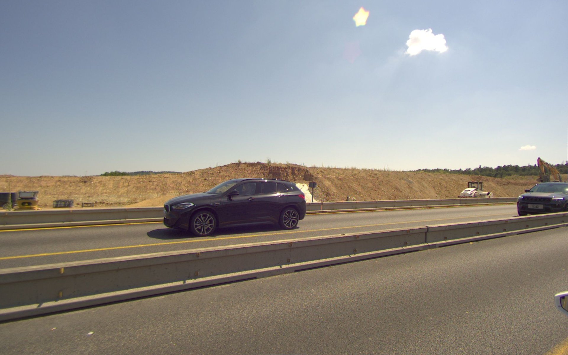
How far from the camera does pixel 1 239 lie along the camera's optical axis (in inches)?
266

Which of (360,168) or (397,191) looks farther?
(360,168)

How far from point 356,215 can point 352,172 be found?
1741 inches

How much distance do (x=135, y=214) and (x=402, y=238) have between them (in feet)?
27.8

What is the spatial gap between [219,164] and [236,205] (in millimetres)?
46439

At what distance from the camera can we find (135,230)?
7996 mm

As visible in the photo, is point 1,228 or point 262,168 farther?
point 262,168

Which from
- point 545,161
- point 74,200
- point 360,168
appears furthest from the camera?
point 545,161

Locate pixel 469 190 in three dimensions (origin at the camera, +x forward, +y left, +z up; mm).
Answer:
(40592, -25616, -1410)

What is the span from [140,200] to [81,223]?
3513 cm

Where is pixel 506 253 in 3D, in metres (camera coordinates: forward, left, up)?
(6.17, -4.66, -1.50)

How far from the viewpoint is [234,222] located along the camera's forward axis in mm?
8270

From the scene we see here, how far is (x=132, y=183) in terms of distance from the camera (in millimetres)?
47416

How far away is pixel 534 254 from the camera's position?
6.10m

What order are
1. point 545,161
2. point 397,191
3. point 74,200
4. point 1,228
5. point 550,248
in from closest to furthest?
point 550,248 < point 1,228 < point 74,200 < point 397,191 < point 545,161

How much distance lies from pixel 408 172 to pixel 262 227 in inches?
2479

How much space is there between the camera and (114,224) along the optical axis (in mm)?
8995

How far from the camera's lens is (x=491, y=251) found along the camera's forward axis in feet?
20.9

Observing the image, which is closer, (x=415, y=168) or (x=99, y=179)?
(x=99, y=179)

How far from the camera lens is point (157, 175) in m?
49.8

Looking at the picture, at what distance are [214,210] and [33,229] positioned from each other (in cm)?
501

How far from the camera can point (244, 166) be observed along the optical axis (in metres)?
52.4

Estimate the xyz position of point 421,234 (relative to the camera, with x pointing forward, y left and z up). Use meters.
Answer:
(6.67, -3.09, -1.20)
